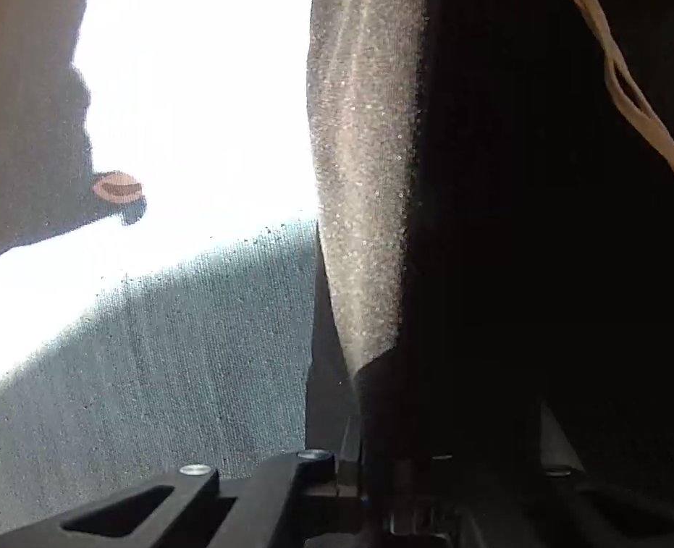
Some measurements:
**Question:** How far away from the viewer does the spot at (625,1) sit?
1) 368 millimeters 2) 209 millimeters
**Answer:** 2)

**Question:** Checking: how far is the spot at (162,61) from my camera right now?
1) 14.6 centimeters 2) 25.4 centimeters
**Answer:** 2)

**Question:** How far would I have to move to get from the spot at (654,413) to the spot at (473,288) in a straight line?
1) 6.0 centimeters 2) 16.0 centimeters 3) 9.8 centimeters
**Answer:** 3)

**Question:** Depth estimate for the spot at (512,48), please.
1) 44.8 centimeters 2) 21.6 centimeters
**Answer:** 2)

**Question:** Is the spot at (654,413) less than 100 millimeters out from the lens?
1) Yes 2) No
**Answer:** 2)

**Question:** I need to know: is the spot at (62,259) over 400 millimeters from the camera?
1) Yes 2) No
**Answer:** 2)

